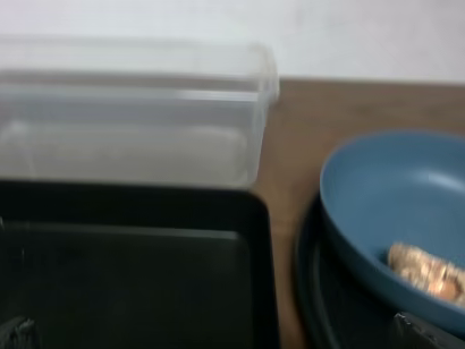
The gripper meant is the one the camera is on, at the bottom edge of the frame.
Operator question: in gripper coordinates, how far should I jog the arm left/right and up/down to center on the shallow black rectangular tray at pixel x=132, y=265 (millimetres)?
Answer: In the gripper's frame, pointing the fingers straight at the shallow black rectangular tray at pixel x=132, y=265 calls for a shift of 61 mm left and 90 mm down.
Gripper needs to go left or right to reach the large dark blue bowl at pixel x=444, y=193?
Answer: It's right for the large dark blue bowl at pixel x=444, y=193.
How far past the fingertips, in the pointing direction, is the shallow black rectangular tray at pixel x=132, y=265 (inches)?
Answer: Something like 6.1 in.
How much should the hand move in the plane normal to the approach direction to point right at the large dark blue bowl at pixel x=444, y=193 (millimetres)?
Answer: Aligning the claw with the large dark blue bowl at pixel x=444, y=193 in the tool frame takes 206 mm right and 63 mm down.
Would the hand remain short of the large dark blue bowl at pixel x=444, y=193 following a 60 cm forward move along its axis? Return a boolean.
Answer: False
